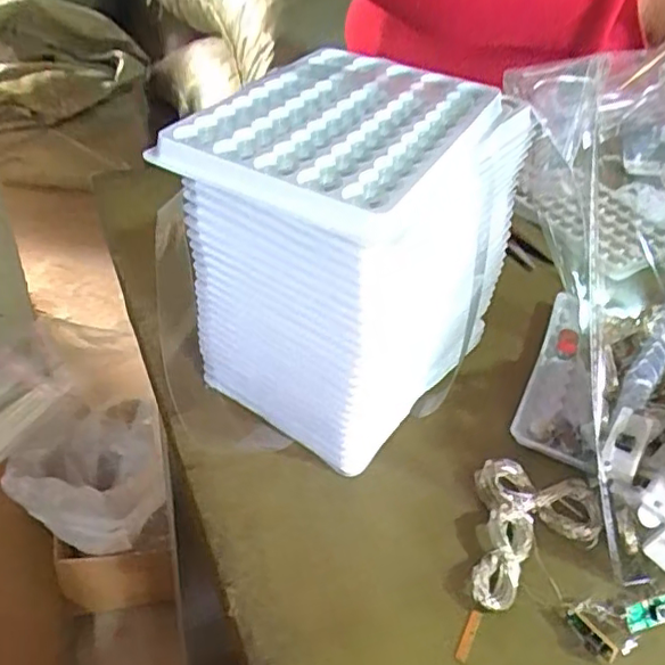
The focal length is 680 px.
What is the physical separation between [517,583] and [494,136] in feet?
0.599

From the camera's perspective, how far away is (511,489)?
30.4 centimetres

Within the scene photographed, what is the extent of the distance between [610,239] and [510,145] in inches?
9.55

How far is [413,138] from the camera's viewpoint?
0.257m

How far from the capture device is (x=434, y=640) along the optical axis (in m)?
0.254

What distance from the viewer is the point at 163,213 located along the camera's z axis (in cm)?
29.1

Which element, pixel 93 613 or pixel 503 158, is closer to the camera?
pixel 503 158

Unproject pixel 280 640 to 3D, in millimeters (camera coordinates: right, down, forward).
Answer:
(-19, 113, 249)

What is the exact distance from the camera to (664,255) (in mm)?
498

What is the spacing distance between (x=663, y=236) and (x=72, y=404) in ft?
2.654

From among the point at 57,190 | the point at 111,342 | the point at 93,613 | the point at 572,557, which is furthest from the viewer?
the point at 57,190

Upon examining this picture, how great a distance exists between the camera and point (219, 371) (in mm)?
336

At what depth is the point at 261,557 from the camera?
0.273 m

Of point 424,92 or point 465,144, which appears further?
point 424,92

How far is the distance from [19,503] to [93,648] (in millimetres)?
234

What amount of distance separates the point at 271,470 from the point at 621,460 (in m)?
0.148

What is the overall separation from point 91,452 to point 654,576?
2.963ft

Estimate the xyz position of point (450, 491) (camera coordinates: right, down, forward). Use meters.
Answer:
(0.054, 0.072, 0.309)

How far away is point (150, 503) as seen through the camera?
83.4 cm

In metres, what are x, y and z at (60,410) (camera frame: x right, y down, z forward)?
(-0.386, 0.111, 0.963)

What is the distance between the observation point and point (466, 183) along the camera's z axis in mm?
261

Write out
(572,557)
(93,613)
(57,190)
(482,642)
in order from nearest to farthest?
1. (482,642)
2. (572,557)
3. (93,613)
4. (57,190)
